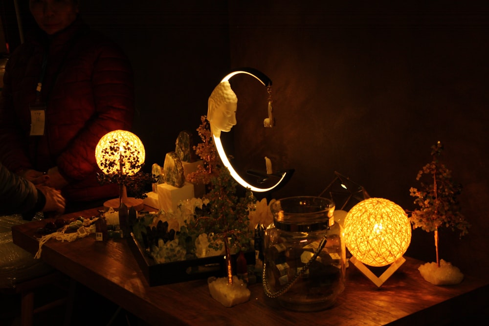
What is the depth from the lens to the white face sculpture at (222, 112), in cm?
249.0
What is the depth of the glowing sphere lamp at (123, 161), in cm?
258.4
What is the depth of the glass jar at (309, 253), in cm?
164.1
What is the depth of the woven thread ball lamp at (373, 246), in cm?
169.5
